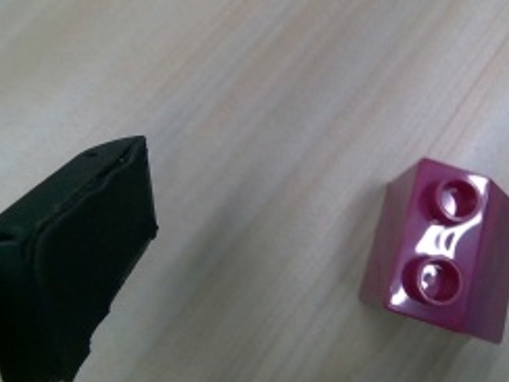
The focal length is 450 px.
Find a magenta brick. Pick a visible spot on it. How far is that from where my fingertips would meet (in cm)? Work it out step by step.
Where the fingertips would meet: pixel (357, 163), depth ≈ 11.4 cm
Magenta brick: pixel (441, 268), depth ≈ 8.8 cm
Ahead = object depth - fingertip depth = 8.8 - 11.4 = -2.6 cm
Right of the fingertips ≈ 1.4 cm
Down from the fingertips ≈ 1.9 cm
Distance = √(ahead² + right² + down²) = √((-2.6)² + 1.4² + 1.9²) = 3.5 cm
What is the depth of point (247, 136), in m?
0.124
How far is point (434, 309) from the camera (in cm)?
8.7
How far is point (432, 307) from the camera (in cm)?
8.6
